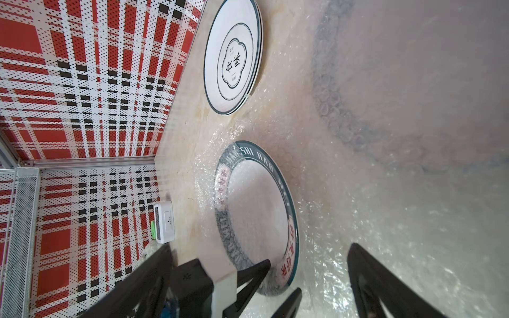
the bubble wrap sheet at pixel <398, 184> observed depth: 14.5 cm
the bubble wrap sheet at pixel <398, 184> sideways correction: 11.6 cm to the right
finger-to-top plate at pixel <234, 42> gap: 31.4 cm
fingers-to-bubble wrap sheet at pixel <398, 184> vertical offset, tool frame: 0.4 cm up
